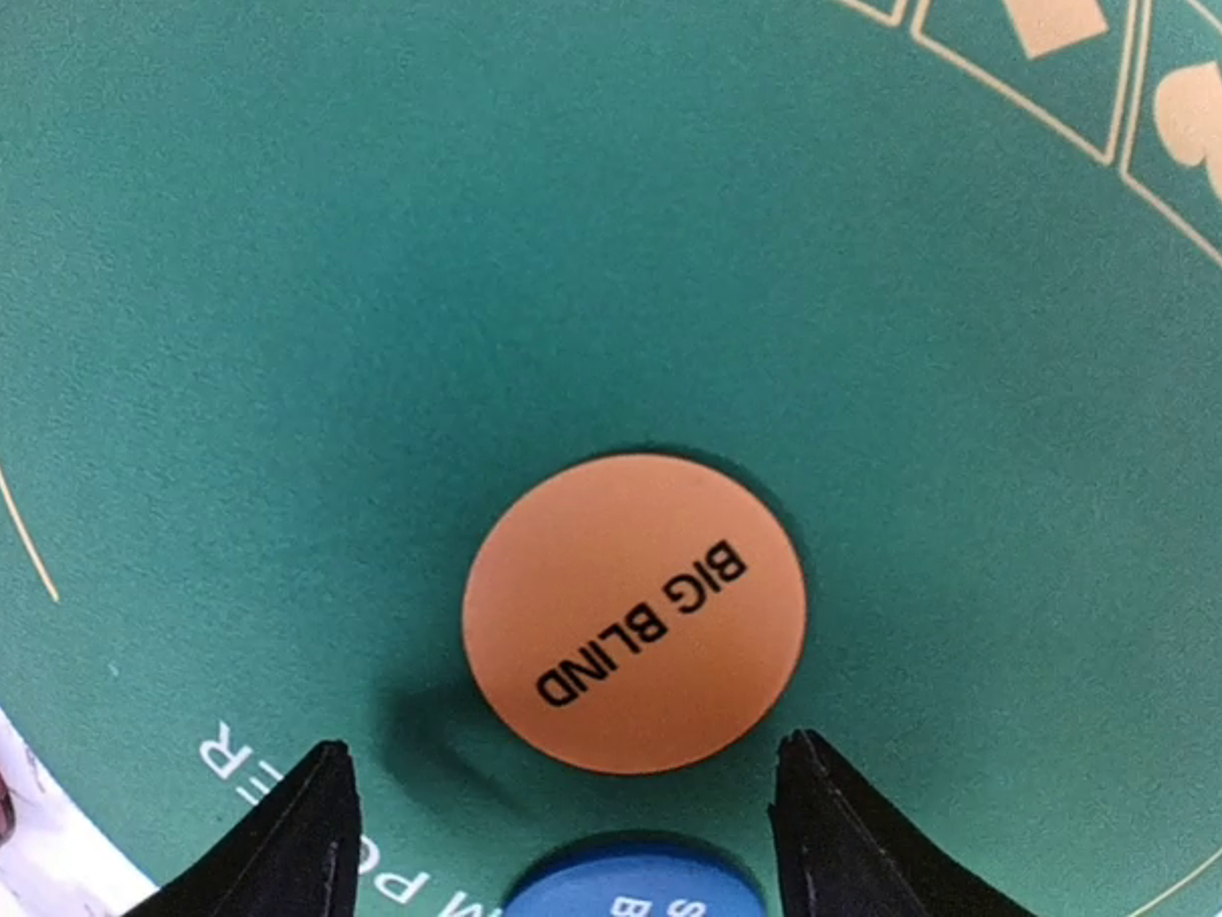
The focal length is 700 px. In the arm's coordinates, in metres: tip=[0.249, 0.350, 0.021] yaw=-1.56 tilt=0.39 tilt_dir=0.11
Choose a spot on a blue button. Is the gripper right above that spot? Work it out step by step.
Blue button: at (621, 881)
Going straight down, the gripper lands at: (570, 767)
Error right in the image ≈ 0.009 m
Error up in the image ≈ -0.024 m
Image right, in the arm's axes = (cos(yaw), sin(yaw)) = (cos(-1.56), sin(-1.56)) = (0.011, -1.000)
Image up, in the arm's axes = (-sin(yaw), cos(yaw)) = (1.000, 0.011)
Move = error right × image right + error up × image up = 0.009 × (0.011, -1.000) + (-0.024) × (1.000, 0.011) = (-0.024, -0.009) m
Goal = tip + move = (0.249, 0.350) + (-0.024, -0.009) = (0.225, 0.341) m
Length of the move = √((-0.024)² + (-0.009)²) = 0.026 m
Lined up (within 0.02 m)? 0.026 ≥ 0.02, so no
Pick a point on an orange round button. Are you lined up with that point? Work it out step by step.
Orange round button: at (633, 619)
Going straight down, the gripper lands at: (570, 767)
Error right in the image ≈ 0.009 m
Error up in the image ≈ 0.024 m
Image right, in the arm's axes = (cos(yaw), sin(yaw)) = (cos(-1.56), sin(-1.56)) = (0.011, -1.000)
Image up, in the arm's axes = (-sin(yaw), cos(yaw)) = (1.000, 0.011)
Move = error right × image right + error up × image up = 0.009 × (0.011, -1.000) + 0.024 × (1.000, 0.011) = (0.024, -0.009) m
Goal = tip + move = (0.249, 0.350) + (0.024, -0.009) = (0.273, 0.341) m
Length of the move = √(0.024² + (-0.009)²) = 0.026 m
Lined up (within 0.02 m)? 0.026 ≥ 0.02, so no
